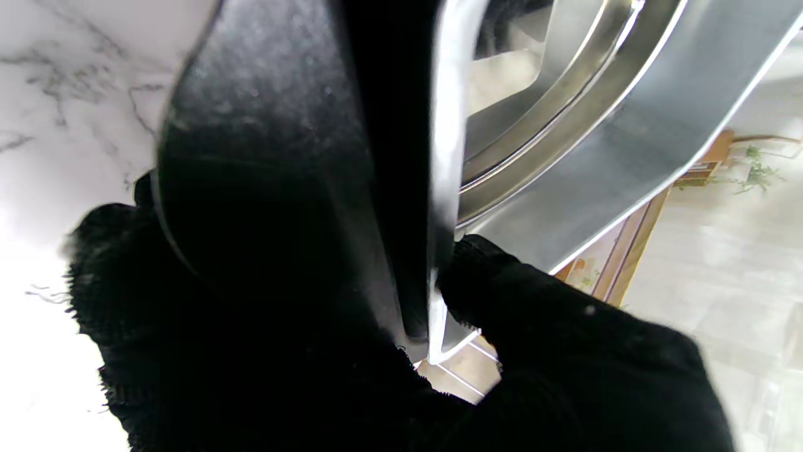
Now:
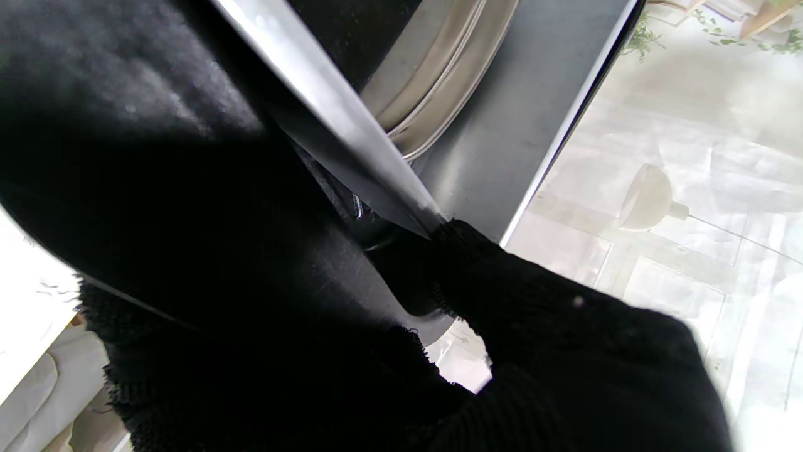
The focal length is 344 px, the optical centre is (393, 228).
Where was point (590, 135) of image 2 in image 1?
[730, 273]
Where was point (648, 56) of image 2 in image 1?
[770, 190]
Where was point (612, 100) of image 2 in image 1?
[744, 237]
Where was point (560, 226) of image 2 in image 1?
[721, 366]
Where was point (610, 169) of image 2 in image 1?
[760, 308]
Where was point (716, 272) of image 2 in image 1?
out of view
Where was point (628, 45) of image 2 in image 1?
[747, 181]
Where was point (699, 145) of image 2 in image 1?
out of view
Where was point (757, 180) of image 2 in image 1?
out of view
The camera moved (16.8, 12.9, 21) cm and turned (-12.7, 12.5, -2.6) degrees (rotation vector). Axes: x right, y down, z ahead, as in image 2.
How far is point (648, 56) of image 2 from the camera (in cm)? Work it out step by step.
Same point in image 1: (770, 190)
Lens distortion: too large to triangulate
Depth ≈ 75.5 cm
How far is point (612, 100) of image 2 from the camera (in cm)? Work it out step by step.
Same point in image 1: (744, 237)
Lens distortion: small
Without the rotation = (744, 237) rotated by (12.7, -12.5, 2.6) degrees = (621, 177)
Disparity in y = 177 − 100 = 77 px
Pixels from centre = 177 − 228 = -51 px
Depth = (focal length × move down − pixels from centre × move ahead) ÷ disparity = (344 × 12.9 − (-51) × 21) ÷ 77 = (4437.6 − (-1071)) ÷ 77 = 5508.6 ÷ 77 = 71.5 cm
